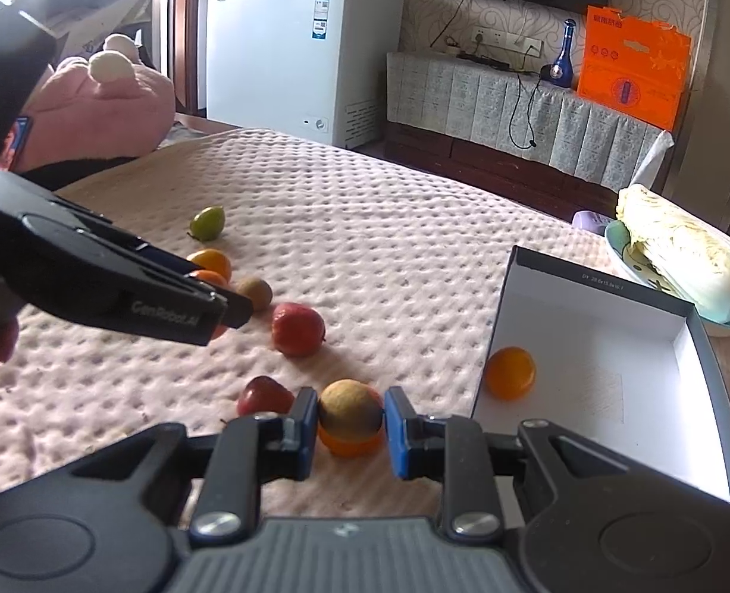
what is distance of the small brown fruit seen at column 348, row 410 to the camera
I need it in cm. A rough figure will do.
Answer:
13 cm
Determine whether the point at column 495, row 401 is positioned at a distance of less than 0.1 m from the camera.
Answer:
no
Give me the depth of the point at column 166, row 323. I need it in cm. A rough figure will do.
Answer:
14 cm
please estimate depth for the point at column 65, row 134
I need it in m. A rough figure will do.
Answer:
0.42 m
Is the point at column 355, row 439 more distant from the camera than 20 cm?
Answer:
no
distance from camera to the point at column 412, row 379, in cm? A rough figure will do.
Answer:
27 cm
